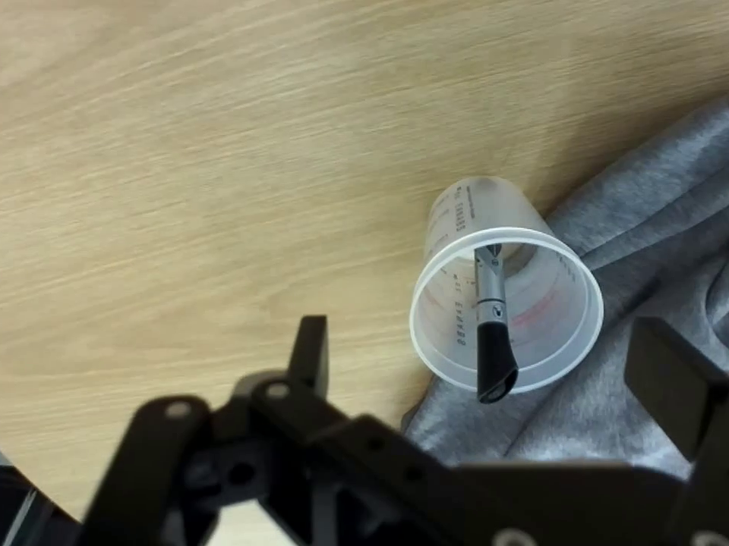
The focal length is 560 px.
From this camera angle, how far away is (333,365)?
0.431 meters

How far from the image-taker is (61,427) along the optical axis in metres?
0.472

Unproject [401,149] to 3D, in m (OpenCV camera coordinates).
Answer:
(0.023, -0.076, 0.341)

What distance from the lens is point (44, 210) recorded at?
14.81 inches

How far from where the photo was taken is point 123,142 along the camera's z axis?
349 mm

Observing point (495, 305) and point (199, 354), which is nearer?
point (495, 305)

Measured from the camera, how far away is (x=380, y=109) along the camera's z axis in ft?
1.079

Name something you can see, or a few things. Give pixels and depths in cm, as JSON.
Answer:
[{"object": "translucent cup", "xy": [553, 315], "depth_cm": 30.3}, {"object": "pen", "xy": [492, 319], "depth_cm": 28.9}]

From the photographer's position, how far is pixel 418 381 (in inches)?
17.12

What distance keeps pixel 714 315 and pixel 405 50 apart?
0.232m

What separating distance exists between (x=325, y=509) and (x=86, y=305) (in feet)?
1.222

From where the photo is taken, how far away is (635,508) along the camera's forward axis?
8.5 centimetres

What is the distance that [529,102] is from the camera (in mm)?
322

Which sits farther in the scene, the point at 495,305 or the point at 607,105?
the point at 607,105

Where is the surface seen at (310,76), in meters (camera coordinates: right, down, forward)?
(-0.031, -0.113, 0.321)

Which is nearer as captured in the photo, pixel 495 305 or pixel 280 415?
pixel 280 415

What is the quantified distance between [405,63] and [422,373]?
0.229 meters

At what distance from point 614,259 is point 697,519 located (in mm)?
298
